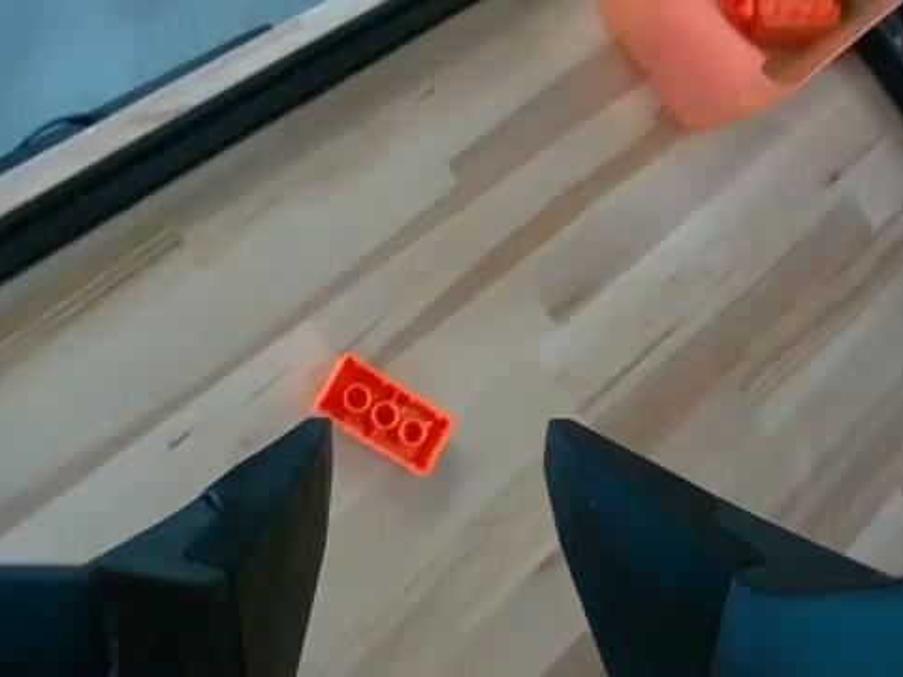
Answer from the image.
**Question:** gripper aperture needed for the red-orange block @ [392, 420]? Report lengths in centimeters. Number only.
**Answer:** 3.2

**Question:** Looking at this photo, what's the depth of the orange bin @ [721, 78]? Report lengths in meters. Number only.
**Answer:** 0.357

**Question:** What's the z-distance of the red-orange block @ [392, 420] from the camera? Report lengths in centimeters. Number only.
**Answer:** 30.0

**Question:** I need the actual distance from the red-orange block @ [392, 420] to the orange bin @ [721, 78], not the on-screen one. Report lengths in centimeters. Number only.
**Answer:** 28.1

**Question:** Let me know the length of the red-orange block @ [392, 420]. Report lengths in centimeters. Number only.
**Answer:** 6.7

